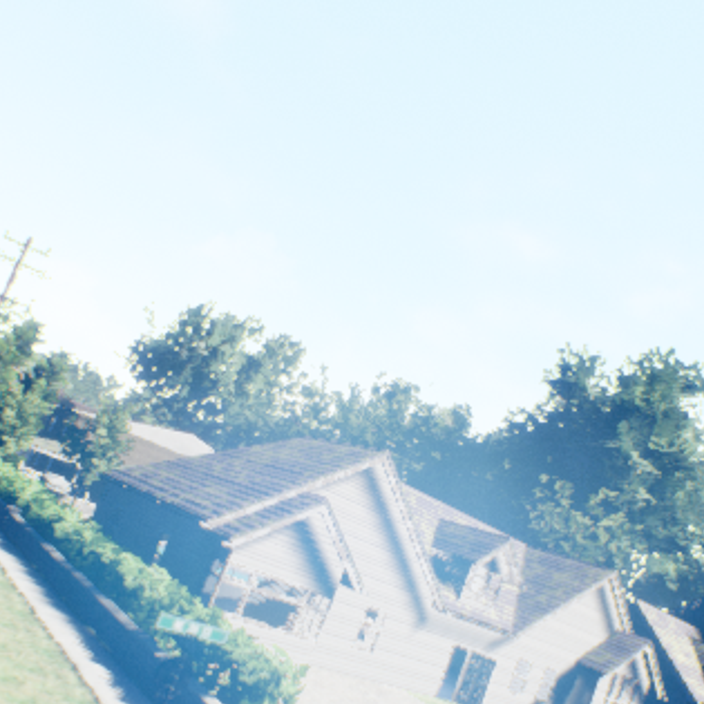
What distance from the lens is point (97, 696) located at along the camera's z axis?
1196cm

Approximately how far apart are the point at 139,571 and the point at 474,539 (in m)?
15.6

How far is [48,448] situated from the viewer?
5769cm

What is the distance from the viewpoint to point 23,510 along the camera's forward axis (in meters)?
28.0

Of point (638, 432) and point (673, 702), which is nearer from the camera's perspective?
point (673, 702)

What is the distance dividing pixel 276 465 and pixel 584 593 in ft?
52.2

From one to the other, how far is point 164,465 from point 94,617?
39.7 feet

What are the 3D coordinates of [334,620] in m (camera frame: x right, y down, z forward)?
(-0.60, 9.54, 23.77)

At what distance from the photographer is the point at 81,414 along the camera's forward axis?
209ft

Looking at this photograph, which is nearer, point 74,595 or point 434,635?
point 74,595

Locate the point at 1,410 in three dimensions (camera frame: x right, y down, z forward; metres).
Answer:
(-21.47, 4.06, 44.26)

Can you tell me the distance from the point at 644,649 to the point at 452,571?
442 inches

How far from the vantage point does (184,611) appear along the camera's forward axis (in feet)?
49.2

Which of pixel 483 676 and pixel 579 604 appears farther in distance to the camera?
pixel 579 604

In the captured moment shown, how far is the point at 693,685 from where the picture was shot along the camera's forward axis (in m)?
38.3

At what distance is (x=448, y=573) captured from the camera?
28.5 m

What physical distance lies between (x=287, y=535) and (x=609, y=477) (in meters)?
59.3

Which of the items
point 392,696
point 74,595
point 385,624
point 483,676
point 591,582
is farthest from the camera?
point 591,582

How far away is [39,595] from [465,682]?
17.1 m

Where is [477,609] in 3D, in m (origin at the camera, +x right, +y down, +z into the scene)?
(5.18, 10.76, 27.94)

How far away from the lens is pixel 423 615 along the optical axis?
26.1 metres

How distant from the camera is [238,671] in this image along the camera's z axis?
1255 cm

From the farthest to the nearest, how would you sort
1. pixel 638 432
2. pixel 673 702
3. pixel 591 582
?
pixel 638 432 > pixel 673 702 > pixel 591 582
